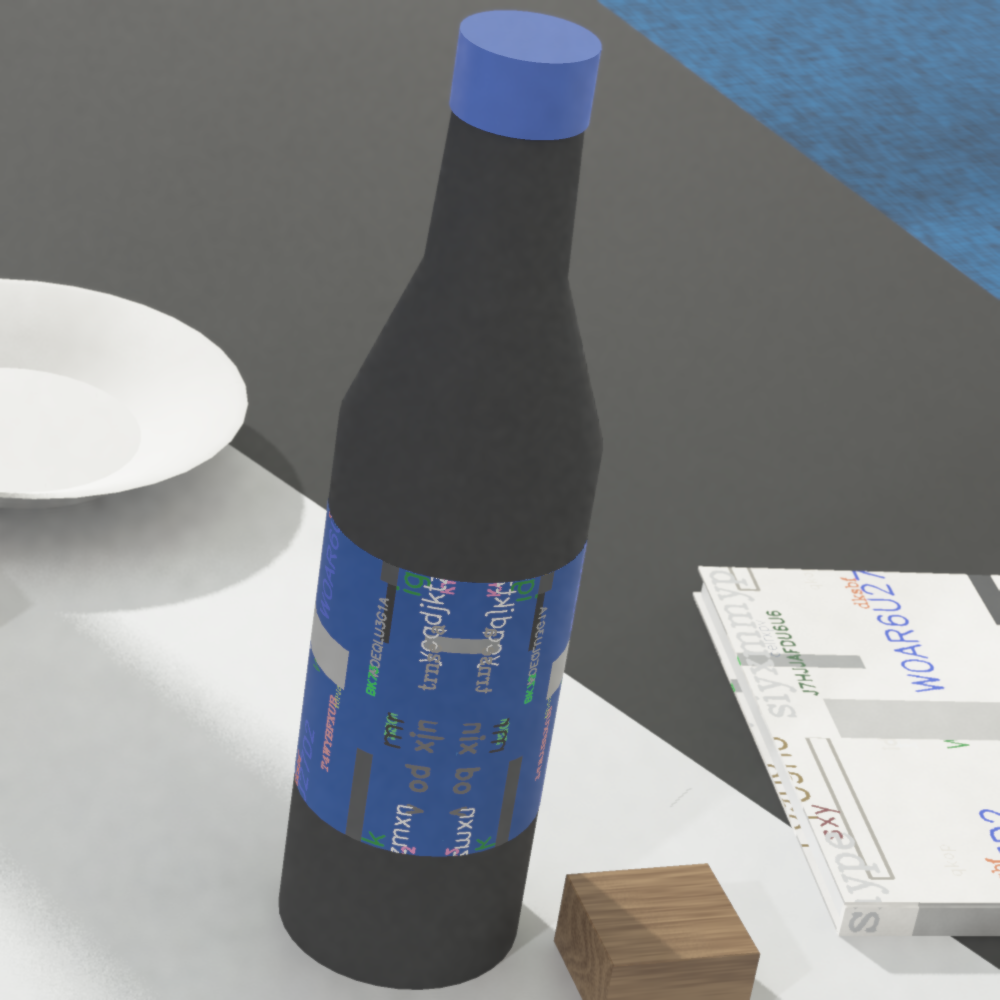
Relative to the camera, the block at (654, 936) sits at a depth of 67 centimetres.
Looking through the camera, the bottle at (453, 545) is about 61 centimetres away.
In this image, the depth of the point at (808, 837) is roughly 75 centimetres.
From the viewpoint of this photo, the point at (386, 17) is 126 centimetres away.
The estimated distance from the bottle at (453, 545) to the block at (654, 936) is 12 centimetres.
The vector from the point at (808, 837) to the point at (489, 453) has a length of 19 centimetres.
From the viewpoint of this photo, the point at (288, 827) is 68 centimetres away.
